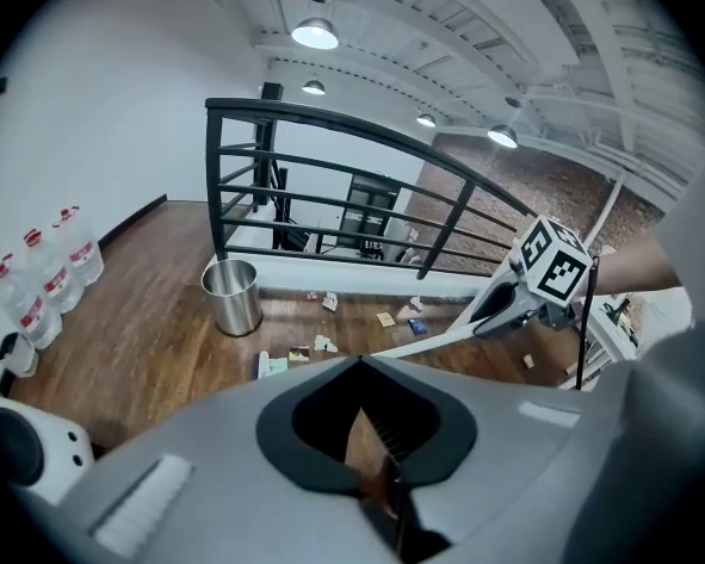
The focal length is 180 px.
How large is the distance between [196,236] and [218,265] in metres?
0.948

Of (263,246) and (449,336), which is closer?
(449,336)

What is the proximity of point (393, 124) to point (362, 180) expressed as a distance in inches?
82.92

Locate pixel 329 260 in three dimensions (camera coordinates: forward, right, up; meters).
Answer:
(1.124, -0.144, 0.136)

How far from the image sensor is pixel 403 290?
4.468ft

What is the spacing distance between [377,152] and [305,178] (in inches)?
92.43

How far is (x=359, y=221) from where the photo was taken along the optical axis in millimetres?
6812

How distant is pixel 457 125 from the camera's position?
12.789 feet

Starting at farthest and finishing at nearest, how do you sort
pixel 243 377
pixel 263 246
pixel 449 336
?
pixel 263 246 > pixel 243 377 > pixel 449 336

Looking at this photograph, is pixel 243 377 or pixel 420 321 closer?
pixel 243 377

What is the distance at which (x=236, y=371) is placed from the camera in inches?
26.47

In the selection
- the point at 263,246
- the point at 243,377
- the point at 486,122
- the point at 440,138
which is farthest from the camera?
the point at 440,138

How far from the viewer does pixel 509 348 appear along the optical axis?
46.15 inches

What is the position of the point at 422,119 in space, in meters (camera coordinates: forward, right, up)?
(3.373, 1.797, 4.111)

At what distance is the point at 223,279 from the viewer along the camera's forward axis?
0.763m

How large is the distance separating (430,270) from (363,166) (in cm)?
501.6

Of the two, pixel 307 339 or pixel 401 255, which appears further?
pixel 401 255

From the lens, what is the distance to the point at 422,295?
143.3cm

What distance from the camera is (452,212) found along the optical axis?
1.044 meters

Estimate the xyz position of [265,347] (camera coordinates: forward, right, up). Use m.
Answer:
(0.798, -0.416, -0.319)

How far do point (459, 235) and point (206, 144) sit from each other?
5.142 meters

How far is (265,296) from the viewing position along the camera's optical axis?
1024mm

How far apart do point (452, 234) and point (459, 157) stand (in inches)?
90.56
